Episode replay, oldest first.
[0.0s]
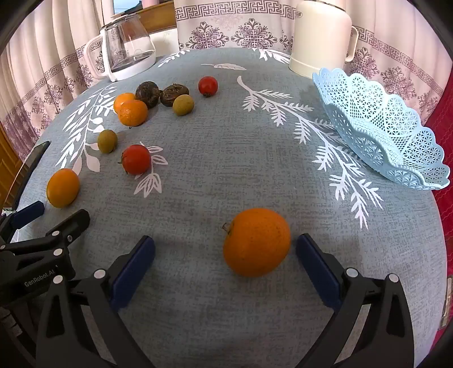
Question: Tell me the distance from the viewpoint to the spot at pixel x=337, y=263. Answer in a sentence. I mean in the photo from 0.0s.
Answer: The camera's distance to the spot at pixel x=337, y=263 comes out to 2.7 in.

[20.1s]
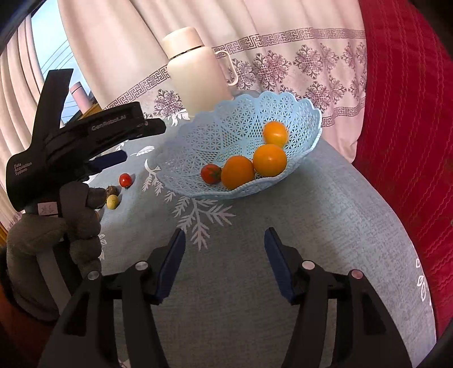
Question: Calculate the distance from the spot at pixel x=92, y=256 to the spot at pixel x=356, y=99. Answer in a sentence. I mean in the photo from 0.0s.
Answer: The estimated distance from the spot at pixel x=356, y=99 to the spot at pixel x=92, y=256 is 14.7 in.

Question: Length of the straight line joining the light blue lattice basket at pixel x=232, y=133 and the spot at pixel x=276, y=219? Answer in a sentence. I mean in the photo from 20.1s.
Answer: The real-world distance between the light blue lattice basket at pixel x=232, y=133 and the spot at pixel x=276, y=219 is approximately 7.1 in.

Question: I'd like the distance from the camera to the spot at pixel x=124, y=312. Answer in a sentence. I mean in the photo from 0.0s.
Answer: The spot at pixel x=124, y=312 has a depth from the camera of 3.0 in.

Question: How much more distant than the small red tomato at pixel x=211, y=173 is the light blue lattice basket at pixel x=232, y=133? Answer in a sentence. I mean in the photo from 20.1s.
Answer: Measured from the camera, the light blue lattice basket at pixel x=232, y=133 sits behind the small red tomato at pixel x=211, y=173 by 2.9 in.

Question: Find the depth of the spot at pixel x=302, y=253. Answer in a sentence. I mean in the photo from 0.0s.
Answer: In camera coordinates, the spot at pixel x=302, y=253 has a depth of 3.7 in.

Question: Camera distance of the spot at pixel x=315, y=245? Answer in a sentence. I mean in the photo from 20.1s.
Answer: The spot at pixel x=315, y=245 is at a depth of 4.7 in.

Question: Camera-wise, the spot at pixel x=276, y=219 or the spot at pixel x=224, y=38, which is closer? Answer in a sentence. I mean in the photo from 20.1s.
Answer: Of the spot at pixel x=276, y=219 and the spot at pixel x=224, y=38, nearest the camera position is the spot at pixel x=276, y=219.

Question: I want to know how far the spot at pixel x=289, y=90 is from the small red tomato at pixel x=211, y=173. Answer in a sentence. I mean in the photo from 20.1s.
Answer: In the real scene, the spot at pixel x=289, y=90 and the small red tomato at pixel x=211, y=173 are separated by 25.1 in, point to point.

